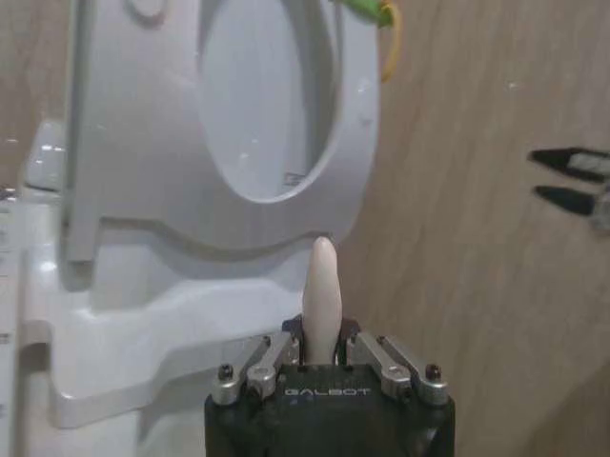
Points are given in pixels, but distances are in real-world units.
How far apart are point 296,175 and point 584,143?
0.497 metres

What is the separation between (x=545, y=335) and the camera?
54.3cm

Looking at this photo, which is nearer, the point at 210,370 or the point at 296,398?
the point at 296,398

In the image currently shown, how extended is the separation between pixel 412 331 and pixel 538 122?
40.0 centimetres

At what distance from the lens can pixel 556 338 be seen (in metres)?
0.533

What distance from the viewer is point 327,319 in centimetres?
16.9

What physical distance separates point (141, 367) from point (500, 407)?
624 millimetres

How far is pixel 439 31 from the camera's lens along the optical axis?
27.39 inches

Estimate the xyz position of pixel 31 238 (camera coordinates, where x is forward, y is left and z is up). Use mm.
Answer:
(319, 283, -9)

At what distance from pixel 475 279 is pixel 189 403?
55.5 cm

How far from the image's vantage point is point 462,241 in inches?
25.47

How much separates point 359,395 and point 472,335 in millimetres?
607

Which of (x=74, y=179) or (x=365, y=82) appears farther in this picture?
(x=365, y=82)

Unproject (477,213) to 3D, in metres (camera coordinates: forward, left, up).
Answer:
(0.630, -0.351, 0.022)

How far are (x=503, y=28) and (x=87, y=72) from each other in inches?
27.65

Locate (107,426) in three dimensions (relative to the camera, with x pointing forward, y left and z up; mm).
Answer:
(293, 190, -143)

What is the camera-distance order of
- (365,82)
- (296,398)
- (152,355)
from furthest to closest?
(365,82) → (152,355) → (296,398)

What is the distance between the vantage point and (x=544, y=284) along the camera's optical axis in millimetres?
548

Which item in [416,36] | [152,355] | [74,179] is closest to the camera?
[74,179]

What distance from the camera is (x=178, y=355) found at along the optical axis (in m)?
0.360

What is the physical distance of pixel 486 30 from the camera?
629mm

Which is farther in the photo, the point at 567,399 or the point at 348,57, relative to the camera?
the point at 567,399

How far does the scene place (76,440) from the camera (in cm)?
27.4
